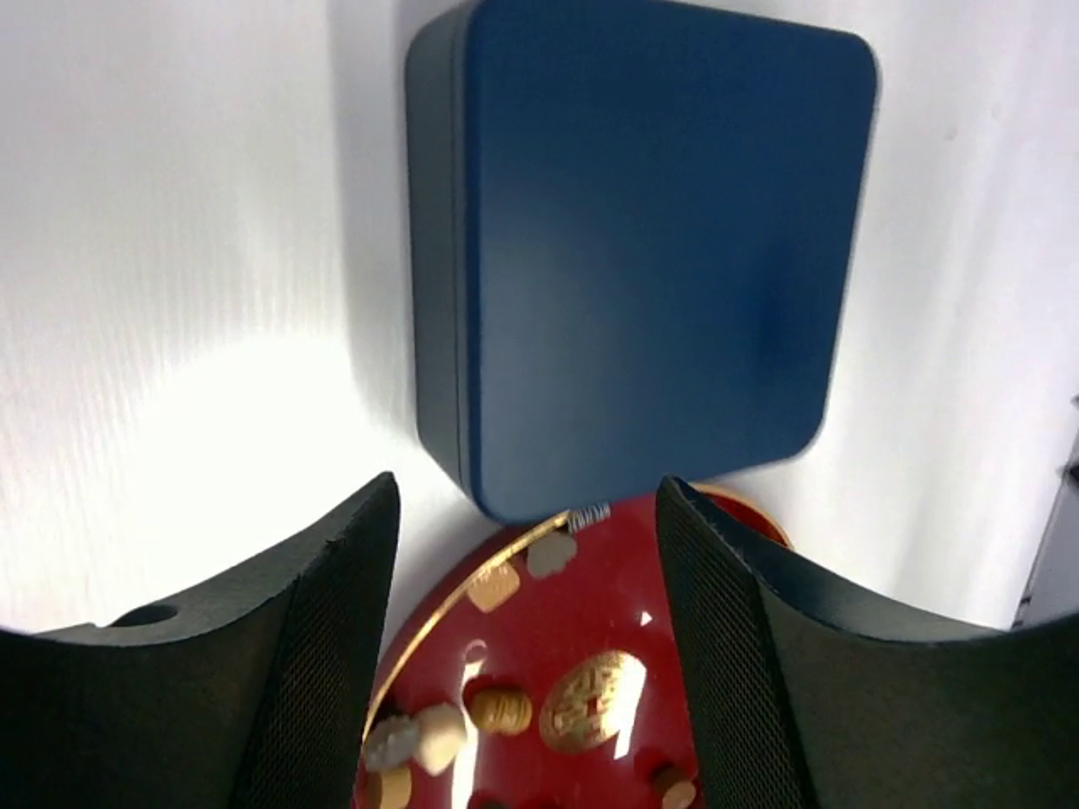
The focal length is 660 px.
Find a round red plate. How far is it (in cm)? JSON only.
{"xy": [579, 636], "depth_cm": 36.7}
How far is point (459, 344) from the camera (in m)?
0.226
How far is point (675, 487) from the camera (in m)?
0.136
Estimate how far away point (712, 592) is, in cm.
10.5
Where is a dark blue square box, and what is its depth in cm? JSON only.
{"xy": [634, 169], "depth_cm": 22.7}
